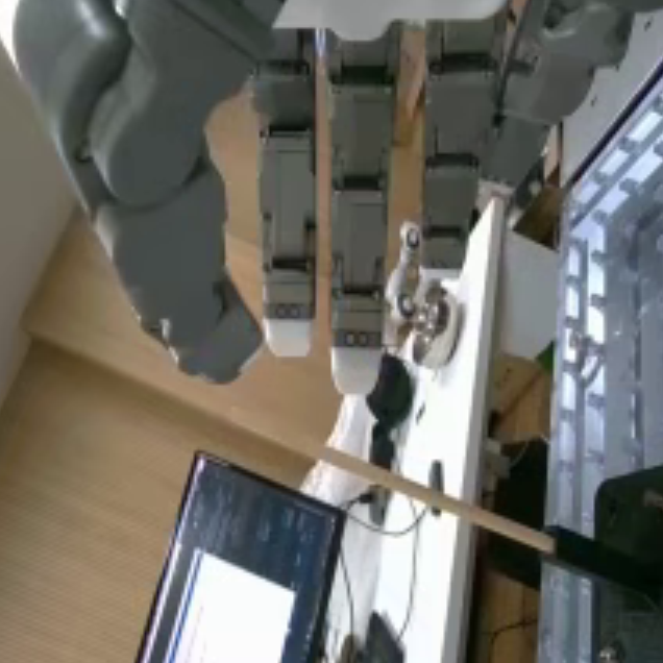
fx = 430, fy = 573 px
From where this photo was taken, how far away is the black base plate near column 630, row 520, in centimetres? 18.6 cm
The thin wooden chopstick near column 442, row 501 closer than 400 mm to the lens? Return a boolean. true
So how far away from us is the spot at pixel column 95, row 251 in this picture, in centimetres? 262.4 cm
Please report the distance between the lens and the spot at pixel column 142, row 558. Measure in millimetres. 2306 mm
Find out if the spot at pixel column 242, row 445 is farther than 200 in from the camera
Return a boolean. false
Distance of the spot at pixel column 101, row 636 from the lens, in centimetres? 218.8 cm
